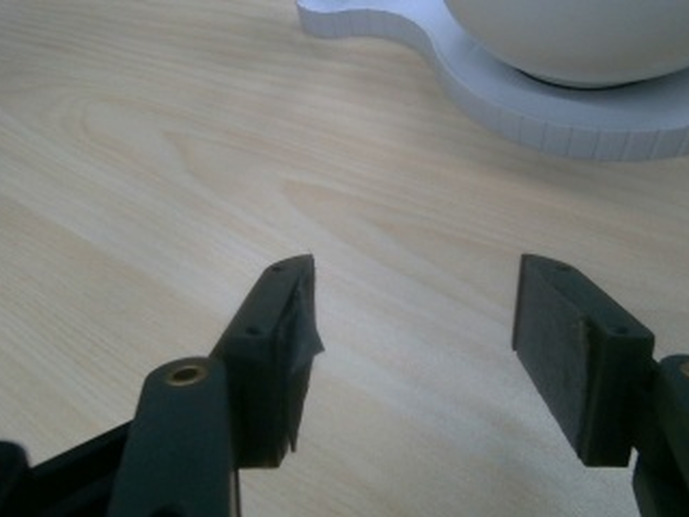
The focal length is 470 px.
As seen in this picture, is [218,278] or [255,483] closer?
[255,483]

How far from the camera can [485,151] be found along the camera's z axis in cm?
19.9

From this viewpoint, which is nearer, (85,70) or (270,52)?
(270,52)

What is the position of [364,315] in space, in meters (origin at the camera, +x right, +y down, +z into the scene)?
(0.008, 0.021, 0.171)

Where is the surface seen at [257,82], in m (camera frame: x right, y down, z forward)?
(-0.047, -0.097, 0.260)

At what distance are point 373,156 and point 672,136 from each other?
11.9 centimetres

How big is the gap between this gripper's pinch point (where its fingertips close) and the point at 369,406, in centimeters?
5.9

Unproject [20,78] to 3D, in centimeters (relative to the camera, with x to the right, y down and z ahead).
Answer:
(-21.2, -11.8, 31.9)

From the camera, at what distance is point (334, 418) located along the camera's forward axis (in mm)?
153

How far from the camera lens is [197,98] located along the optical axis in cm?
26.5

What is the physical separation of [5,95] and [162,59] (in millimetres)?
108

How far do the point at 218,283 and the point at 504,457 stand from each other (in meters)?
0.124

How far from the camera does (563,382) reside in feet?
0.269

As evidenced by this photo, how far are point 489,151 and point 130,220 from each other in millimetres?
167

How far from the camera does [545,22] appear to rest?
0.475 ft

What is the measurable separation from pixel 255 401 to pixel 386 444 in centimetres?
8.6

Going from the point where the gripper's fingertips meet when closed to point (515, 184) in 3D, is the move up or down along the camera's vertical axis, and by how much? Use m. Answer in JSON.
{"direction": "up", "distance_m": 0.037}

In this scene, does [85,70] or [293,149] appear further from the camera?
[85,70]

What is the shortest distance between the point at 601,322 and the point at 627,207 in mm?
121

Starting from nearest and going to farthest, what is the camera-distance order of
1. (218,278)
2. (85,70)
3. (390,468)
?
1. (390,468)
2. (218,278)
3. (85,70)

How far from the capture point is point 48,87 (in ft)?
1.004

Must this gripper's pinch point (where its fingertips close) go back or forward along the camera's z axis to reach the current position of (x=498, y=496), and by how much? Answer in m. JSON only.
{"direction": "forward", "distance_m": 0.019}

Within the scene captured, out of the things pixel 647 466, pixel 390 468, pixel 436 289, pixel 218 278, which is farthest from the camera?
pixel 218 278

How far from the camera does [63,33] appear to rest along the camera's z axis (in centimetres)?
34.0

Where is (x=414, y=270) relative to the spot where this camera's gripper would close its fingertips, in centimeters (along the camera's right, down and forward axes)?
(1.1, -0.2, 6.4)

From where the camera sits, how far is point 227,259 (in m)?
0.199

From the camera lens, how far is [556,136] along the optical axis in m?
0.184
